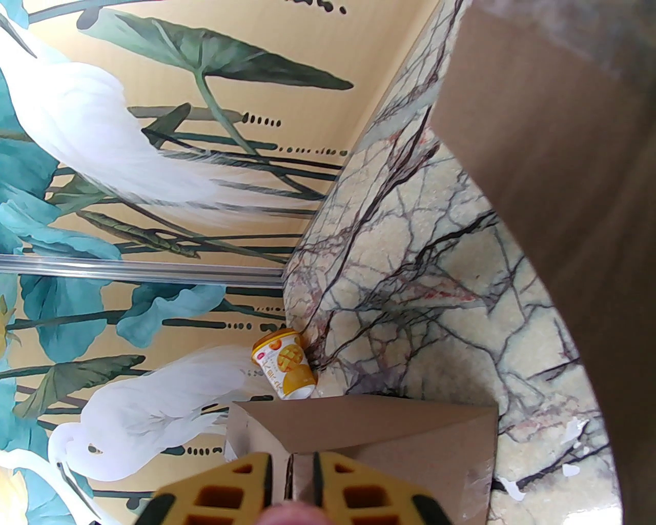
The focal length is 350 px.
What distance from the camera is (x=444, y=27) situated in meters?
0.264

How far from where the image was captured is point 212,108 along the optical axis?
0.414 meters

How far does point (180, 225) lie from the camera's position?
636 mm

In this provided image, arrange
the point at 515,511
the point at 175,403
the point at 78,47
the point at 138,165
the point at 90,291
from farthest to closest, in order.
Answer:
the point at 90,291
the point at 175,403
the point at 138,165
the point at 78,47
the point at 515,511

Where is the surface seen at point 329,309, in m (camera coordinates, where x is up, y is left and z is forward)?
(-0.067, -0.052, 0.527)

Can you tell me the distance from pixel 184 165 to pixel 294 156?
0.171 meters

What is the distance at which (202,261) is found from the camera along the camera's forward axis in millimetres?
767

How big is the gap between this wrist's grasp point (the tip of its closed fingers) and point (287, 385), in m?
0.469

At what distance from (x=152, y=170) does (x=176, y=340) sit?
38.3 cm

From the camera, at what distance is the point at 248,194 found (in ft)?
1.906

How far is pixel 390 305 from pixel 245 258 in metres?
0.458

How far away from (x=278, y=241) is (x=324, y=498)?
671 mm

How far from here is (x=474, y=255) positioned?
0.254 metres

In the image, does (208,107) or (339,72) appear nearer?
(339,72)

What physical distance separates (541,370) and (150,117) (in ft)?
1.677

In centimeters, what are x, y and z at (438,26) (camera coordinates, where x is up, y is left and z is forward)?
(25.8, -15.5, 27.3)

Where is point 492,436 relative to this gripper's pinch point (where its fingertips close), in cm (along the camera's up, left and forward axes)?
(-7.4, -14.0, 10.2)

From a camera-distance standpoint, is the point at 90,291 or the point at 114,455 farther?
the point at 90,291

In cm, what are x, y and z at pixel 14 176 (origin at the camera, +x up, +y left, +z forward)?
(15.8, 49.5, 42.7)

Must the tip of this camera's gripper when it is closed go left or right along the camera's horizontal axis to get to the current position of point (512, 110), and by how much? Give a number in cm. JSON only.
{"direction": "right", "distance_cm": 4.0}

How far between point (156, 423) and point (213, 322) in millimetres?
266

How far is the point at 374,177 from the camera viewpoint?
1.359 ft

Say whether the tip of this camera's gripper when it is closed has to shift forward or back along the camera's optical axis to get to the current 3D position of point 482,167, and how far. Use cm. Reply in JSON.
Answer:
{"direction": "back", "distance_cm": 2.7}

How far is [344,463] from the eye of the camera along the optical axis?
7.5 cm

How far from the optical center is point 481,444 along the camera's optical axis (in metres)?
0.185

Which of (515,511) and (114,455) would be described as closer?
(515,511)

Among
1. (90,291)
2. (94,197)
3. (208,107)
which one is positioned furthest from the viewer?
(90,291)
